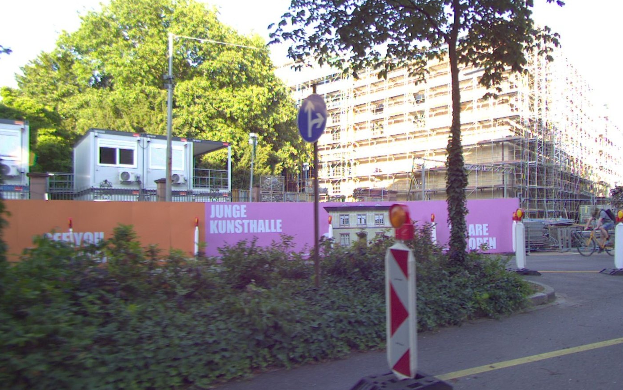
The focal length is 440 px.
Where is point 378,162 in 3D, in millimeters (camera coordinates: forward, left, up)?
(50493, -7753, 3587)

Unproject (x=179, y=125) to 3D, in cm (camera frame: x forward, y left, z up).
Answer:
(3290, 981, 494)

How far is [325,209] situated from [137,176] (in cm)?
1161

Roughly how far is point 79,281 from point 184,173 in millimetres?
20081

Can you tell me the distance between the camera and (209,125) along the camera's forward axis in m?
36.7

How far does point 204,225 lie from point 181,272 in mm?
9322

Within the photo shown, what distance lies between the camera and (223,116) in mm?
39965

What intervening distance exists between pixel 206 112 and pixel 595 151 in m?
56.4

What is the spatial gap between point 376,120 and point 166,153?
33928 mm

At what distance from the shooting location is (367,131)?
2049 inches

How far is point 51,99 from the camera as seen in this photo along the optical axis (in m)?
36.2

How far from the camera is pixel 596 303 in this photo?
7027mm

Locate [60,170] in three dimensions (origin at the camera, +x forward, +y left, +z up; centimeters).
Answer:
(3055, 1730, 163)

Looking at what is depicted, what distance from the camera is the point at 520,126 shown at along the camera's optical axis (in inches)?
1735

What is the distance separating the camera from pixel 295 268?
20.7 ft

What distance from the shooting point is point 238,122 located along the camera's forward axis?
4027cm

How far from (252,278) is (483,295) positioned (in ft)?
11.2

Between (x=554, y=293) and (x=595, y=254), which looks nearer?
(x=554, y=293)

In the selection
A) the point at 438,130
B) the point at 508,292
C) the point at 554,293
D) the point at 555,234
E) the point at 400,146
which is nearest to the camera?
the point at 508,292

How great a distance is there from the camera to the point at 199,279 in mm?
5118

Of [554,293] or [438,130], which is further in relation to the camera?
[438,130]

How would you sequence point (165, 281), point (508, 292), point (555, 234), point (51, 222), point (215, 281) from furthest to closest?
point (555, 234) > point (51, 222) > point (508, 292) > point (215, 281) > point (165, 281)

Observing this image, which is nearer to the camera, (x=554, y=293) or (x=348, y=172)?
(x=554, y=293)
